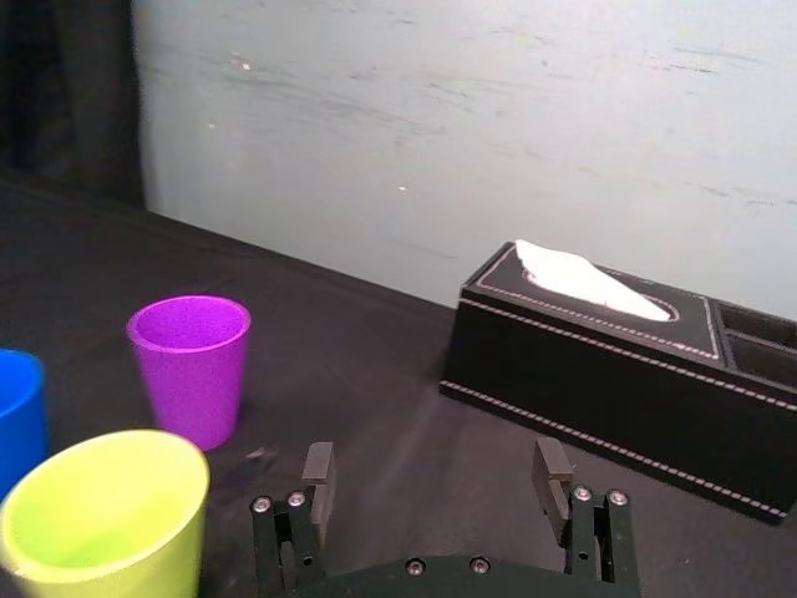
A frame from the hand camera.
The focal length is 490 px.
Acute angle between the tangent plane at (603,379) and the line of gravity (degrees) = 1
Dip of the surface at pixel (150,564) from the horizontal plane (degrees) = 82
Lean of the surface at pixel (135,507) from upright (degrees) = 14
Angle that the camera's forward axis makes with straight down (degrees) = 63
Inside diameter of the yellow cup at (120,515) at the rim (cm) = 6.1
